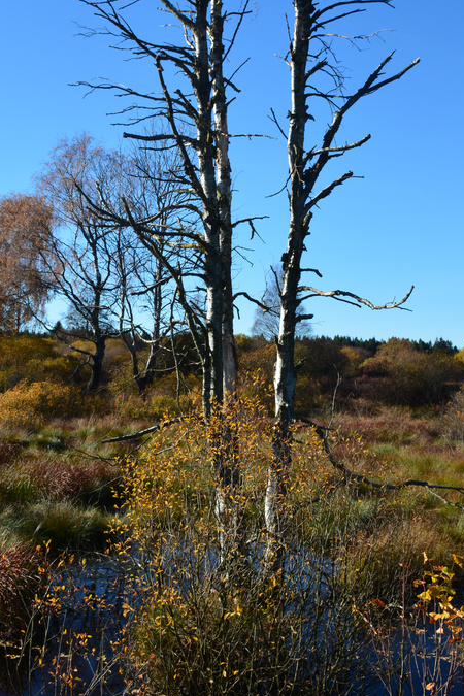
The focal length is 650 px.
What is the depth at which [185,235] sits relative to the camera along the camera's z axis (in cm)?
594

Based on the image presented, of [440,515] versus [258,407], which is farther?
[440,515]

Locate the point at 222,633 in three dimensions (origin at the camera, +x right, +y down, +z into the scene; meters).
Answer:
(-0.08, 2.04, 4.78)

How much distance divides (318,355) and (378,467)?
1701 cm

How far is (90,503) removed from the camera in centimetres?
1076

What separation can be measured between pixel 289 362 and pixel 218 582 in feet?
7.66

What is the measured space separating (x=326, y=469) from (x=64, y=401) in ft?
52.1

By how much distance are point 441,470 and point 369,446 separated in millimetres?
2445

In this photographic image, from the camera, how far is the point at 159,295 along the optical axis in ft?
63.6

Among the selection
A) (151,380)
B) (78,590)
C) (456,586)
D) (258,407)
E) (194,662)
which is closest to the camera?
(194,662)

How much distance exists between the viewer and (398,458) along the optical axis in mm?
14298

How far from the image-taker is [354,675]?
17.3 feet

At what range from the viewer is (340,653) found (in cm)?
508

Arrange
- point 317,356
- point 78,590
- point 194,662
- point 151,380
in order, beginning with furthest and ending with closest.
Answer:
point 317,356, point 151,380, point 78,590, point 194,662

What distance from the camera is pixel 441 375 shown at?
95.5ft

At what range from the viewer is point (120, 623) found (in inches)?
263

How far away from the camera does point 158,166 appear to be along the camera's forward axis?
801 inches

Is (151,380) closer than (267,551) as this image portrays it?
No

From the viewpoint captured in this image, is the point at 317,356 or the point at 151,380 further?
the point at 317,356

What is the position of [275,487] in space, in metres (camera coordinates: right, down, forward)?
(0.33, 1.08, 5.17)

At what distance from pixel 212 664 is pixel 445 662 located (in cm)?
310

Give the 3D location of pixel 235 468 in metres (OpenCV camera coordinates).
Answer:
(0.02, 0.95, 5.21)

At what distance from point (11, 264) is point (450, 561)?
20.3 m
